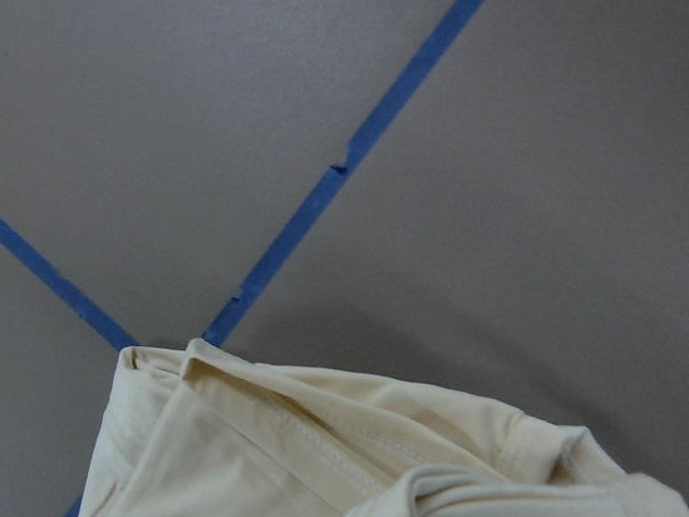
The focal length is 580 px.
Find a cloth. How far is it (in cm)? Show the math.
Location: (244, 479)
Endpoints: (89, 470), (621, 470)
Size in the image = 621 - 89 = 532 px
Real size ≈ 22.7 cm
Depth = focal length · real size / size in the image = 580 · 22.7 / 532 = 24.7 cm
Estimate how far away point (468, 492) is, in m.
0.172
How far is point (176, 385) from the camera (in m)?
0.254
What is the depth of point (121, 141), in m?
0.284
